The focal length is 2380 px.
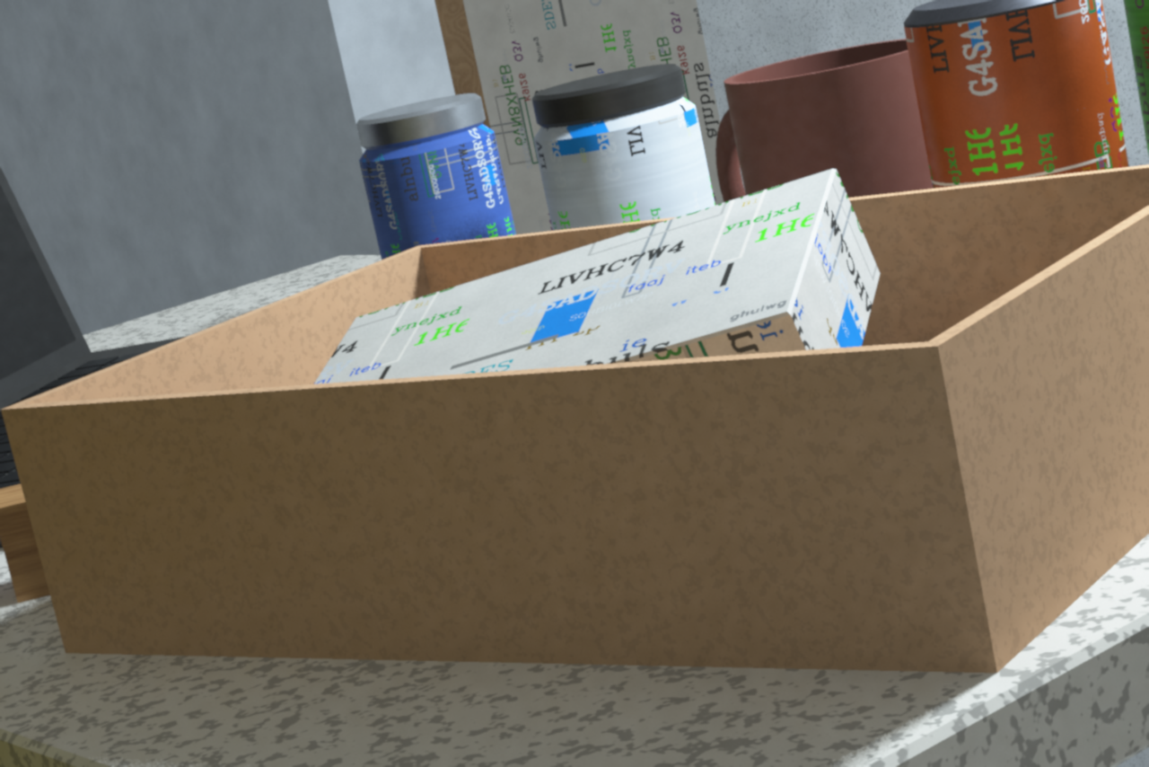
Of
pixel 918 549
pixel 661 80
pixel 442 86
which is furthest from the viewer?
pixel 442 86

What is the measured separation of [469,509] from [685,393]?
7.6 cm

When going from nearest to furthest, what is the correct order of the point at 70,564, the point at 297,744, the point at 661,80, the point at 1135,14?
the point at 297,744 < the point at 70,564 < the point at 1135,14 < the point at 661,80

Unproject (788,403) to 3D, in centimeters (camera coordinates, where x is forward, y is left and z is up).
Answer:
(53.5, -4.8, -0.5)

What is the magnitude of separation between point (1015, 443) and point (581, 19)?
4.08m

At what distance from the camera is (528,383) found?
0.57m

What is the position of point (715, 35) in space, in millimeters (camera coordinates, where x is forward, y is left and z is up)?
(1627, -97, 238)

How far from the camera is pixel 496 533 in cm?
59.3

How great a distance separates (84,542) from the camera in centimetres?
68.1

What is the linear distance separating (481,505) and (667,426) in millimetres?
63

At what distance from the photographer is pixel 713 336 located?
607 millimetres

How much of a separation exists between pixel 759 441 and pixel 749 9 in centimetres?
108.7

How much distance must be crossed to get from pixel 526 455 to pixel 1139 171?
0.21m

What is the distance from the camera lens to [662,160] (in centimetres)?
106.2

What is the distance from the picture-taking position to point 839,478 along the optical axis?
1.748 ft

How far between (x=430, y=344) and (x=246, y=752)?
0.499ft

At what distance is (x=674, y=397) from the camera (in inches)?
21.71

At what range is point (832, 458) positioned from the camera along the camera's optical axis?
1.746ft

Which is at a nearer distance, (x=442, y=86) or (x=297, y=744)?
(x=297, y=744)

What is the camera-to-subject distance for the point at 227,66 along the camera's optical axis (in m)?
2.02

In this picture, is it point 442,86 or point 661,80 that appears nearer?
point 661,80

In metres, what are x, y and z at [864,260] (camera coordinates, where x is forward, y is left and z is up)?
(0.674, -0.082, 0.035)
